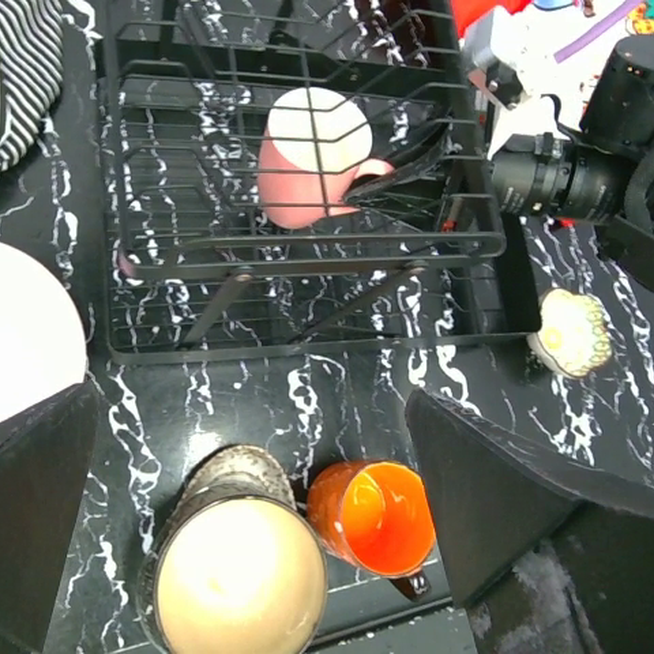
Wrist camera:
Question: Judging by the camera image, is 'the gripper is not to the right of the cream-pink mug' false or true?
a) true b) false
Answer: a)

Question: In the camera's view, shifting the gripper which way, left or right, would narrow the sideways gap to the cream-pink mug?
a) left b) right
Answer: b)

